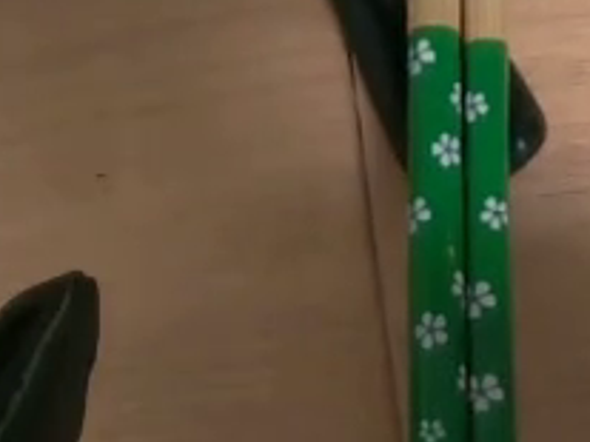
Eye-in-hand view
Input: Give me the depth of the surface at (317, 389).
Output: 0.144 meters
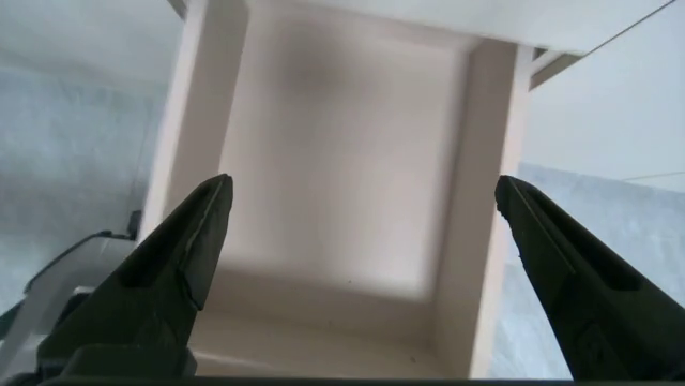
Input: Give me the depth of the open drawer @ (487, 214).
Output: 0.357 meters
